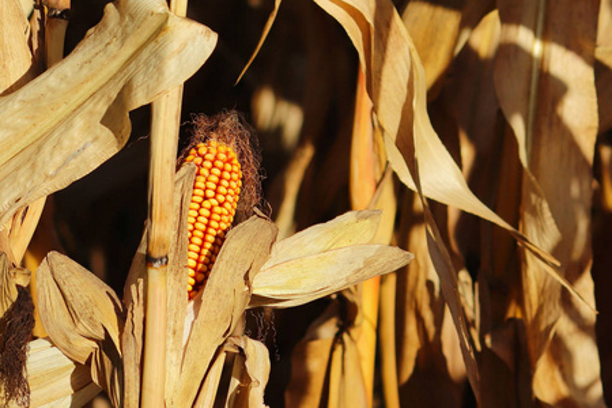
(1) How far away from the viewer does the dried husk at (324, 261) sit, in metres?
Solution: 1.077 metres.
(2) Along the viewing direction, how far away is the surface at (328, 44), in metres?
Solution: 1.409 metres.
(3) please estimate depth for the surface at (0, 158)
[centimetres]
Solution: 95.9 centimetres.
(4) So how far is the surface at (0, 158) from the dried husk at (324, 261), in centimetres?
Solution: 31.9 centimetres.
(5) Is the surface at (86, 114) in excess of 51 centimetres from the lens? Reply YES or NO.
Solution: YES.
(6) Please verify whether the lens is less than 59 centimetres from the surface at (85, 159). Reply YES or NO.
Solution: NO.
